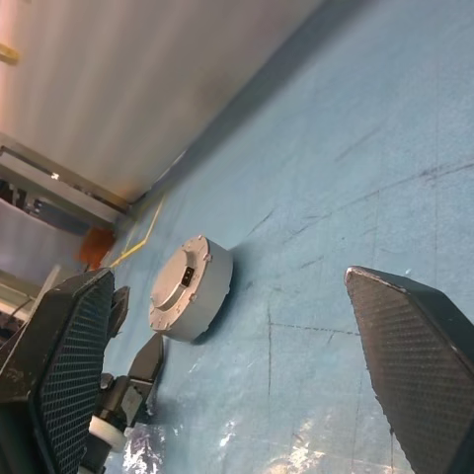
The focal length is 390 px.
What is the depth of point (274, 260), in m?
0.330
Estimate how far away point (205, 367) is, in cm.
34.6
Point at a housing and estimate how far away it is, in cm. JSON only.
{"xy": [193, 285], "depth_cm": 35.0}
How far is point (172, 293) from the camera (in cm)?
35.9
